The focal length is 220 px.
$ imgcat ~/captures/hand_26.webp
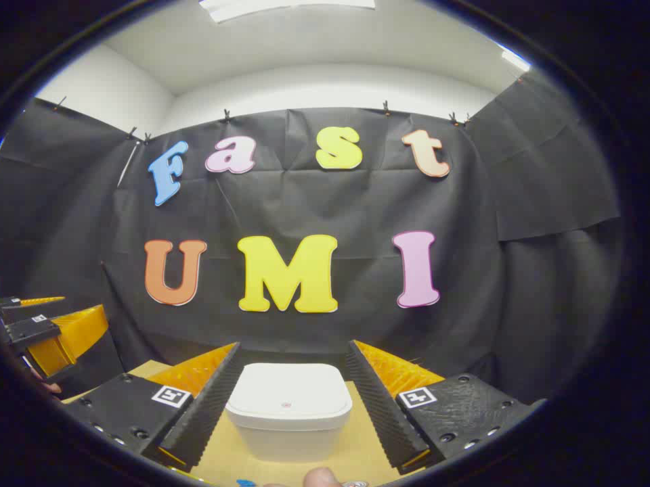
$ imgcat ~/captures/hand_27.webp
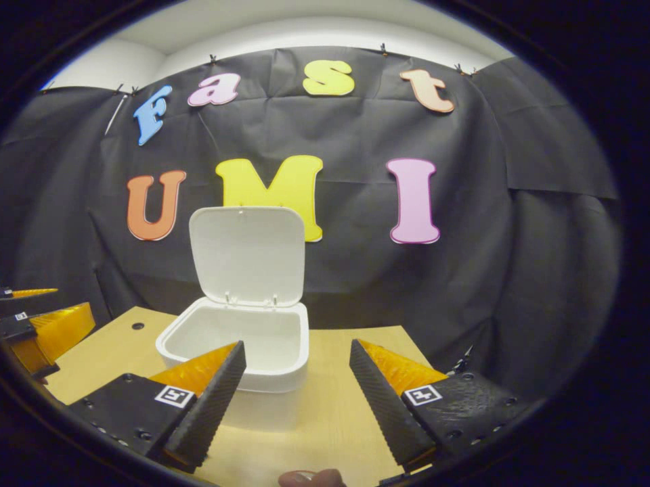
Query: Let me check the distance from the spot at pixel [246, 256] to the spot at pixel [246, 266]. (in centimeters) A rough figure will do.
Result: roughly 2 cm
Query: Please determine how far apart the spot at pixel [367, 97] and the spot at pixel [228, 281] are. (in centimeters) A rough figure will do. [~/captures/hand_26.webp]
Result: roughly 124 cm
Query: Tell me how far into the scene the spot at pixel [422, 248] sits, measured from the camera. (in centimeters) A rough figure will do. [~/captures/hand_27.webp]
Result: roughly 64 cm
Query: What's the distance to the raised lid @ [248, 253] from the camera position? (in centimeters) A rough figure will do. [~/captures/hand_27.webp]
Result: roughly 33 cm
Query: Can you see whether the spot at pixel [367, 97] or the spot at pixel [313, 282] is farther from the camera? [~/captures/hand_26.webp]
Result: the spot at pixel [367, 97]
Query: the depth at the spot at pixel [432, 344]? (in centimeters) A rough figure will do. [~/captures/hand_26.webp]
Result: roughly 68 cm
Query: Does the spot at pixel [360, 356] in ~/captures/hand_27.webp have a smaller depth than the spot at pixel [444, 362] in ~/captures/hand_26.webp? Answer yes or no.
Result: yes
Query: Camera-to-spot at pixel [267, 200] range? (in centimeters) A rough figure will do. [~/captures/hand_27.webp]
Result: roughly 62 cm
